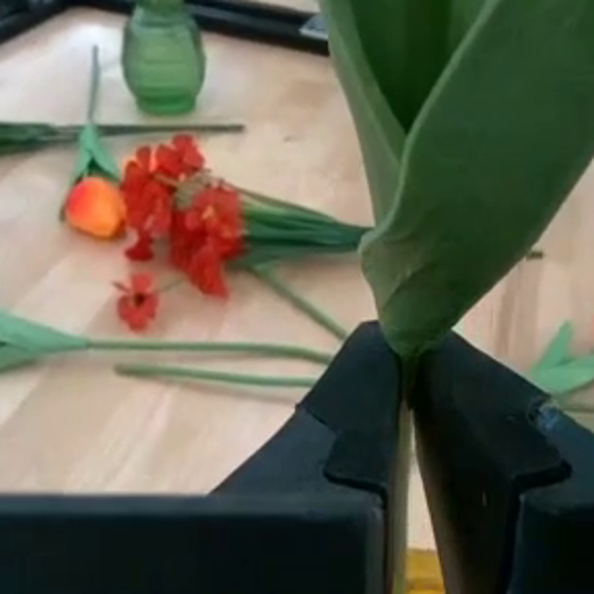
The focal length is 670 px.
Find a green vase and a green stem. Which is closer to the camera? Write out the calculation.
Green vase: pixel (159, 38), depth ~ 56.0 cm
Green stem: pixel (137, 370), depth ~ 36.9 cm
Comparison: 36.9 < 56.0
Closer: green stem
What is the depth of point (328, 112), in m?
0.637
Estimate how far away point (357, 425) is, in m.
0.069
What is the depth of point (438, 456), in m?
0.078
